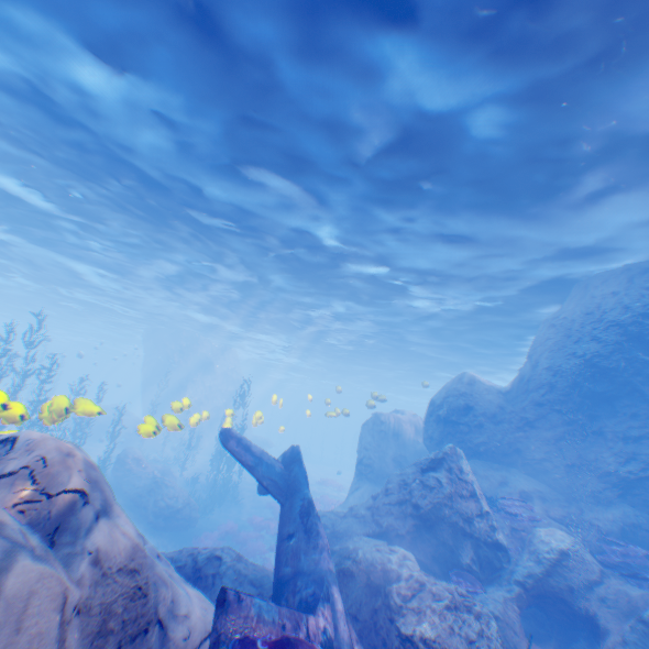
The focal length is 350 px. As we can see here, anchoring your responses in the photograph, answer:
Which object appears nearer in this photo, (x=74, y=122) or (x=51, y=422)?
(x=51, y=422)

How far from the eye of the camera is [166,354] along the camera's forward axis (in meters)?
37.1

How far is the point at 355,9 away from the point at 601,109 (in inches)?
228

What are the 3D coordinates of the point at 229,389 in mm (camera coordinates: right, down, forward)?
(-11243, 7787, 41424)

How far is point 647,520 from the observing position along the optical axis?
1065 centimetres

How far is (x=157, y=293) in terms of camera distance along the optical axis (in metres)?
27.3

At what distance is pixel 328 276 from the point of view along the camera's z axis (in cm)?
1892

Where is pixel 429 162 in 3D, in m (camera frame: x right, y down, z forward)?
(3.02, -4.65, 10.24)

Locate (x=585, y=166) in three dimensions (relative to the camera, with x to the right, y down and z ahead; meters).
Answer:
(6.93, -4.18, 9.44)

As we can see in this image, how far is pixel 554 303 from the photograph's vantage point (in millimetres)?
17232

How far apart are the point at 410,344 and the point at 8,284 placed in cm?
3733

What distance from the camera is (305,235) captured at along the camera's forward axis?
604 inches

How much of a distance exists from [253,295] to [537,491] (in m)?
18.7

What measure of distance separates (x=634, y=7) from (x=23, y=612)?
11.4 meters

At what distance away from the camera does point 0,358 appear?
54.3 ft

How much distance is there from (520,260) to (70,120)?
54.3 ft

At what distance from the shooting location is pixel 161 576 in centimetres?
508

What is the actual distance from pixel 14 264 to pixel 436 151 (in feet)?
103

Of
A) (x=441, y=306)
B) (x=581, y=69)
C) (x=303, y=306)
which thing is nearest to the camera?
(x=581, y=69)

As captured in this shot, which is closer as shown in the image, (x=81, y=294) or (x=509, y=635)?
(x=509, y=635)

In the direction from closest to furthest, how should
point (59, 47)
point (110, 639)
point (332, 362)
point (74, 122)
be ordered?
point (110, 639) → point (59, 47) → point (74, 122) → point (332, 362)

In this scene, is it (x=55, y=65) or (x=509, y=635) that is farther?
(x=55, y=65)

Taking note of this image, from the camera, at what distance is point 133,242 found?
19123mm
